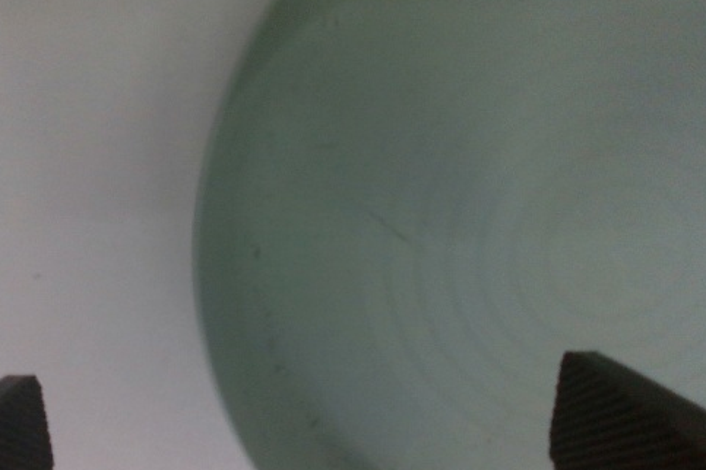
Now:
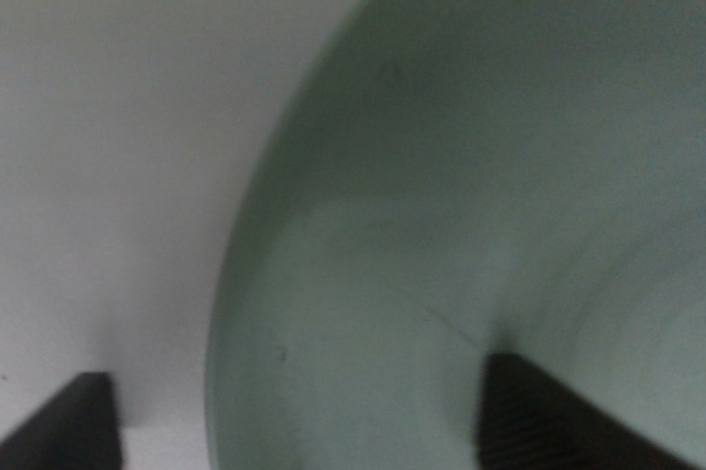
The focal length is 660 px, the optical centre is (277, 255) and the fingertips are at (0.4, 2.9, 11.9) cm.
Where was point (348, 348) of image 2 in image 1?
[310, 245]
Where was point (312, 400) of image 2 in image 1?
[282, 288]
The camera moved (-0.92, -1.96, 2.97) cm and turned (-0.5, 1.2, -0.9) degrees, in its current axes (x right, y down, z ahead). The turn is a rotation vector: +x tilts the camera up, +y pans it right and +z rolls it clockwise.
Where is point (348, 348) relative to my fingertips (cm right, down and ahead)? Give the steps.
Match in image 1: (310, 245)
Lens distortion: small
With the camera's turn undone = (310, 245) rotated by (0.5, -1.2, 0.9) degrees = (296, 240)
Disparity in y = 240 − 348 = -108 px
Pixels from centre = 240 − 255 = -15 px
Depth = (focal length × move down − pixels from centre × move ahead) ÷ disparity = (660 × (-1.96) − (-15) × 2.97) ÷ (-108) = (-1293.6 − (-44.55)) ÷ (-108) = -1249.05 ÷ (-108) = 11.6 cm
Right of the camera = (x − centre x) × depth ÷ focal length = (348 − 277) × 11.6 ÷ 660 = 1.2 cm
Down from the camera = (y − centre y) × depth ÷ focal length = (348 − 255) × 11.6 ÷ 660 = 1.6 cm
From the fingertips = (right, down, depth) − fingertips = (1.2, 1.6, 11.6) − (0.4, 2.9, 11.9) = (0.8, -1.3, -0.3) cm
Between the fingers? maybe
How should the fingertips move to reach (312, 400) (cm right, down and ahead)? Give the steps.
Match in image 1: (282, 288)
Lens distortion: small
With the camera's turn undone = (282, 288) rotated by (0.5, -1.2, 0.9) degrees = (268, 282)
Disparity in y = 282 − 400 = -118 px
Pixels from centre = 282 − 255 = 27 px
Depth = (focal length × move down − pixels from centre × move ahead) ÷ disparity = (660 × (-1.96) − 27 × 2.97) ÷ (-118) = (-1293.6 − 80.19) ÷ (-118) = -1373.79 ÷ (-118) = 11.6 cm
Right of the camera = (x − centre x) × depth ÷ focal length = (312 − 277) × 11.6 ÷ 660 = 0.6 cm
Down from the camera = (y − centre y) × depth ÷ focal length = (400 − 255) × 11.6 ÷ 660 = 2.5 cm
From the fingertips = (right, down, depth) − fingertips = (0.6, 2.5, 11.6) − (0.4, 2.9, 11.9) = (0.2, -0.4, -0.3) cm
Between the fingers? yes
